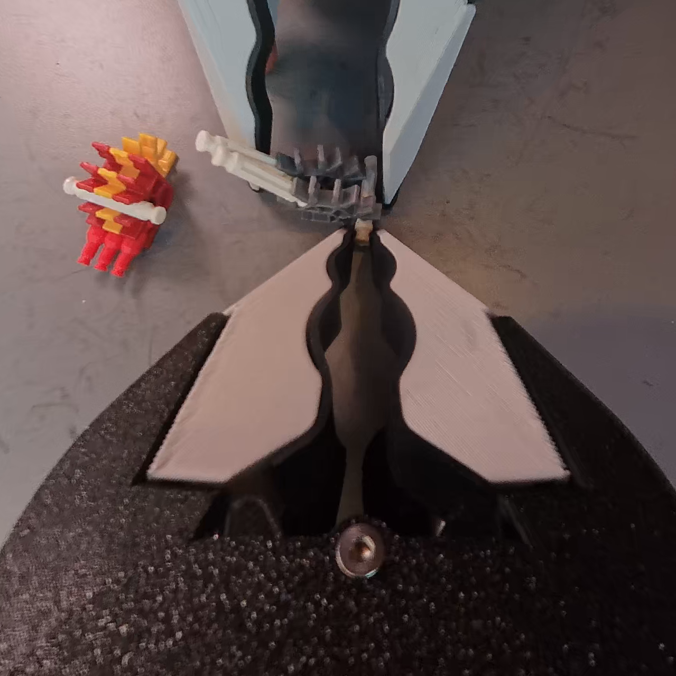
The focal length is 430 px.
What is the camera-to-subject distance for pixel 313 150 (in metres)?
0.16

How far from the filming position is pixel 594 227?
5.82 inches

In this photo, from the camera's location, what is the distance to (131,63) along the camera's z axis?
6.47 inches

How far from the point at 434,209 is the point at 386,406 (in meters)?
0.07

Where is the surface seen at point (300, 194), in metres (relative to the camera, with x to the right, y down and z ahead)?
(-0.012, -0.048, 0.135)

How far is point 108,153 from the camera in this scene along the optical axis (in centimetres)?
13.7

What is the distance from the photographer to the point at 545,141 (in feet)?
0.50

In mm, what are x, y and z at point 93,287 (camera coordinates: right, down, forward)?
(-85, -19, 155)

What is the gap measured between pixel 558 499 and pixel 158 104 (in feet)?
0.60

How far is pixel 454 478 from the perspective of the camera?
0.225 ft

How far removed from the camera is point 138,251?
5.93 inches

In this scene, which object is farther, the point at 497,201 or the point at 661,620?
the point at 497,201

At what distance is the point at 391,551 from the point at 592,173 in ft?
0.52

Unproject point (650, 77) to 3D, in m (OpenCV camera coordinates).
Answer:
(0.129, -0.107, 0.152)

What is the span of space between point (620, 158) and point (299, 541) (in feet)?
0.57

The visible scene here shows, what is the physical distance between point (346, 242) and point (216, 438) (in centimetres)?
7.2

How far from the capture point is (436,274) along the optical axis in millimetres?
109

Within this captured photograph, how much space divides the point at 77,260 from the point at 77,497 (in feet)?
0.36

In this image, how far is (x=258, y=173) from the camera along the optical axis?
0.424 feet
